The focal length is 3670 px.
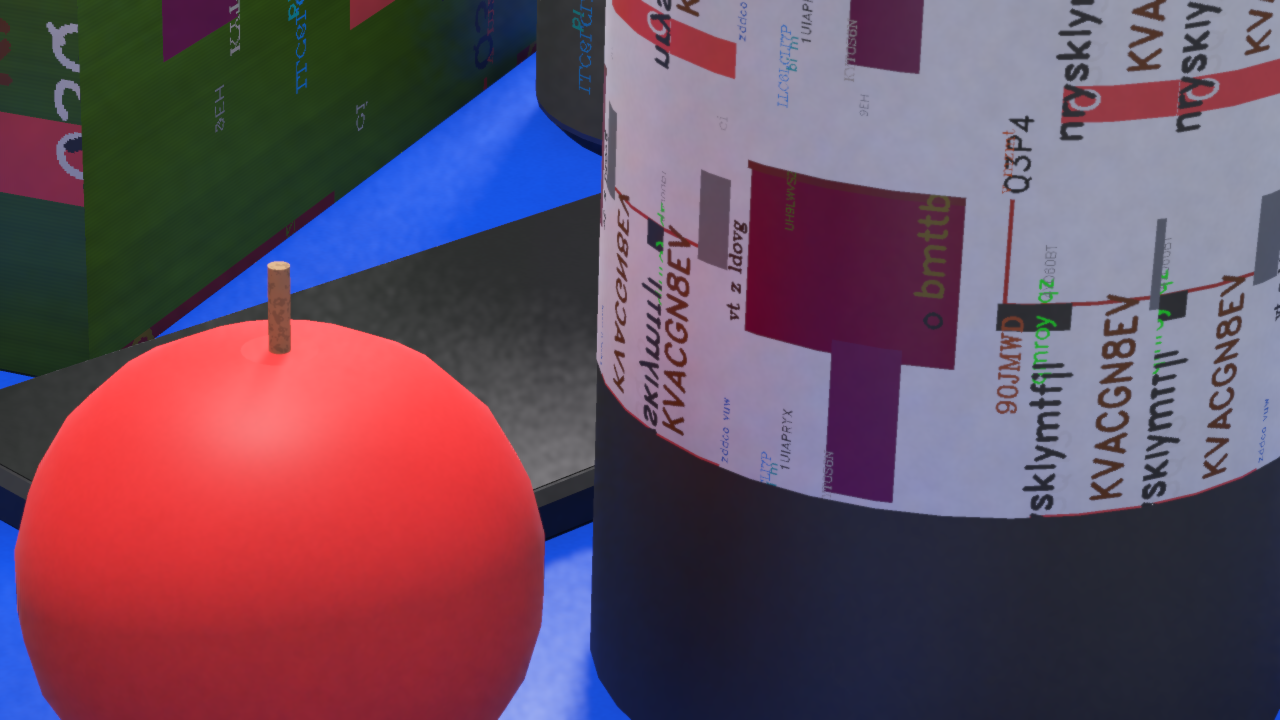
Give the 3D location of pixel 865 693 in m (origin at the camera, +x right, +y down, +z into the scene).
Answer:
(0.026, 0.038, 0.421)

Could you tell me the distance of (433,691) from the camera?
1.307 ft

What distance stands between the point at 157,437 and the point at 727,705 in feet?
0.26

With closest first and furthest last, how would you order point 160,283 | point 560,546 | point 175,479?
point 175,479
point 560,546
point 160,283

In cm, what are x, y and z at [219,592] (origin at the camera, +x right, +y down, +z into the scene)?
(-4.5, 2.5, 38.9)

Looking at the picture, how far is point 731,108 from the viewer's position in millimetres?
403

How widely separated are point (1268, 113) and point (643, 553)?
9.1 cm

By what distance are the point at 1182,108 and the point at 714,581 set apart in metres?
0.08

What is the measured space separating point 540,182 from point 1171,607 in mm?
214

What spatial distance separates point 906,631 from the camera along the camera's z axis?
16.39 inches

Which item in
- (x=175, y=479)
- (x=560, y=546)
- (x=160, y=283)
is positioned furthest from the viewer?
(x=160, y=283)

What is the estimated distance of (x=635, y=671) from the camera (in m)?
0.44

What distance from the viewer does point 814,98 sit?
0.40 m

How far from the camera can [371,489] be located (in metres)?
0.39

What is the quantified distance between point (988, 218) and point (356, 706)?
0.282 feet

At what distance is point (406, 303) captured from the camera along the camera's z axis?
21.35 inches

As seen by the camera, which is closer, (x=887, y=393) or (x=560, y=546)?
(x=887, y=393)

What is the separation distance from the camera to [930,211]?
15.58 inches

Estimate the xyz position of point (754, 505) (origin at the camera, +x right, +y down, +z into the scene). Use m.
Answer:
(0.013, 0.017, 0.418)

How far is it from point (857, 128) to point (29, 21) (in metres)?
0.16

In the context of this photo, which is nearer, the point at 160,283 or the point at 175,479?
the point at 175,479

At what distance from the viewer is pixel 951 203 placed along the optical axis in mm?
395

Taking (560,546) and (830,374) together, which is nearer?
(830,374)
